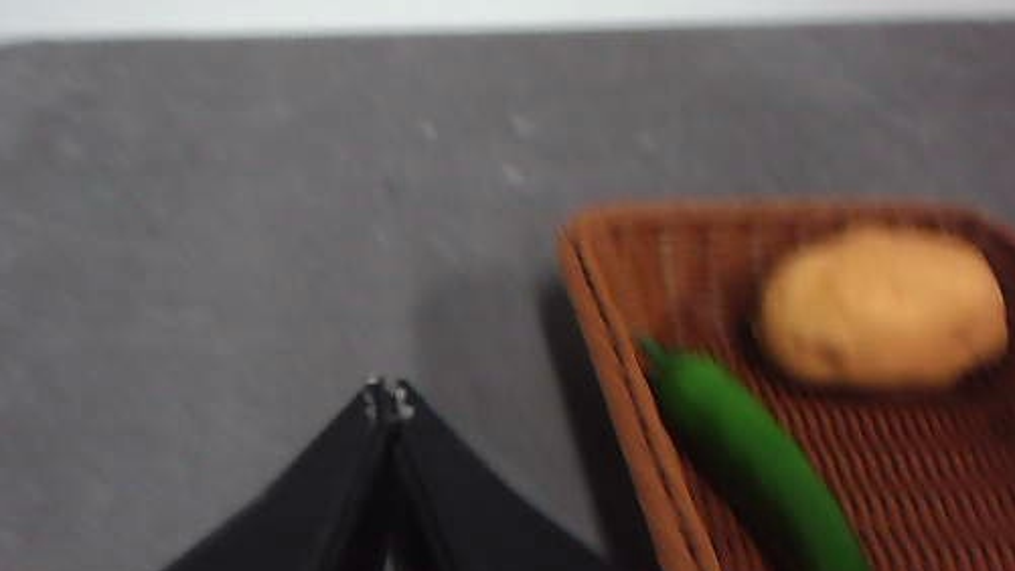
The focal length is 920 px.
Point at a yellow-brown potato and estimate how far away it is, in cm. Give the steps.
Location: (874, 306)
Endpoints: (882, 227), (882, 387)
Apparent size = 387 - 227 = 160 px
True size ≈ 6.4 cm
Distance from the camera = focal length · true size / apparent size = 920 · 6.4 / 160 = 36.8 cm
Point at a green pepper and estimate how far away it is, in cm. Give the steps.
Location: (730, 436)
Endpoints: (719, 492), (788, 435)
Apparent size = √((788 - 719)² + (492 - 435)²) = 89 px
True size ≈ 3.1 cm
Distance from the camera = focal length · true size / apparent size = 920 · 3.1 / 89 = 32.0 cm
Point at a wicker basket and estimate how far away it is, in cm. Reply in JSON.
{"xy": [920, 466], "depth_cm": 34.3}
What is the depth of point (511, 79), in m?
0.694
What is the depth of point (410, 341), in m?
0.427
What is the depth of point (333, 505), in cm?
9.3
